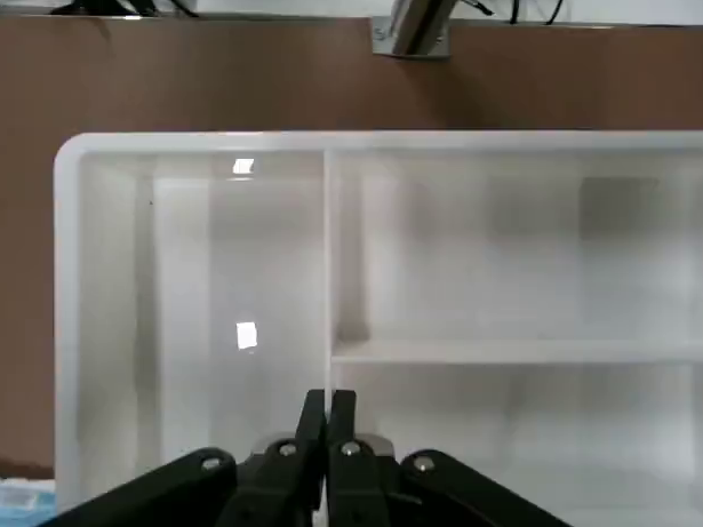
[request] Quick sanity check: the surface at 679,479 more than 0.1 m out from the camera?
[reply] yes
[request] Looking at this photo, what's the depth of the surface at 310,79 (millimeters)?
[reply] 433
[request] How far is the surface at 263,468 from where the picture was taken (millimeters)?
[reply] 100
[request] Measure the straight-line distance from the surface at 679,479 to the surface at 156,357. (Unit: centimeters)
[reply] 20.0
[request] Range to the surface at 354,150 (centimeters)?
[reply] 15.6
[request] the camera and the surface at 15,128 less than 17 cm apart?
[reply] no
